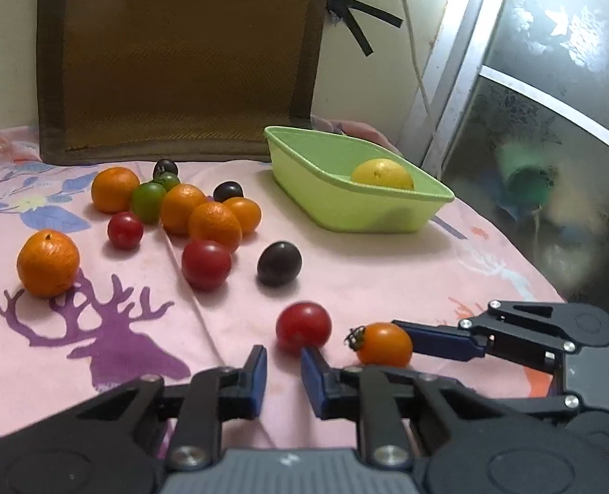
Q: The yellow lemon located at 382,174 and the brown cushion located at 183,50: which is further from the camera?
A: The brown cushion
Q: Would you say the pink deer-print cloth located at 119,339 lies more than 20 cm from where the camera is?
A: No
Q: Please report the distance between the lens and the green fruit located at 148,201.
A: 23.5 cm
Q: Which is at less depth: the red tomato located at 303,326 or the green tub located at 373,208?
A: The red tomato
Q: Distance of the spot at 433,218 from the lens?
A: 41.8 cm
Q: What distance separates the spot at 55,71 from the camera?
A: 29.2 cm
